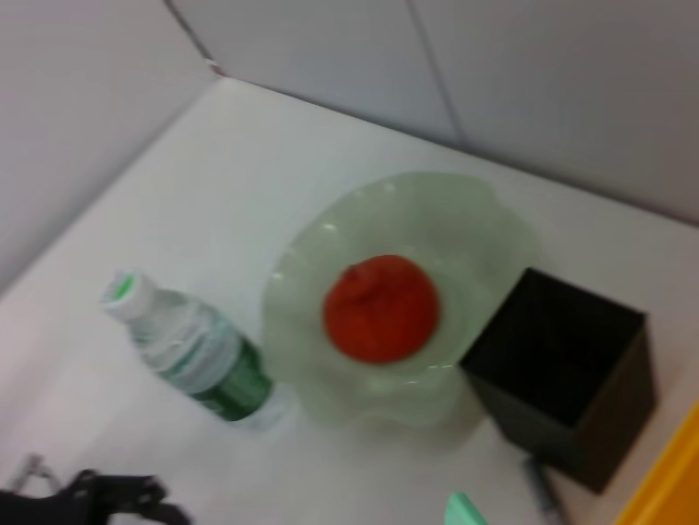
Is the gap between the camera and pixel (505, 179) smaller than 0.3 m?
No
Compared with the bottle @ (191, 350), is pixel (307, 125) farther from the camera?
Yes
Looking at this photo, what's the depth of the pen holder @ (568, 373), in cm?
Roughly 44.5 cm.
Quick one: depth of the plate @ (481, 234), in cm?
It's 50.5 cm away.
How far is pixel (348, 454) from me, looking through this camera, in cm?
Estimated at 48.4 cm.
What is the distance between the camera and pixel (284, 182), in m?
It's roughly 0.694 m from the lens.
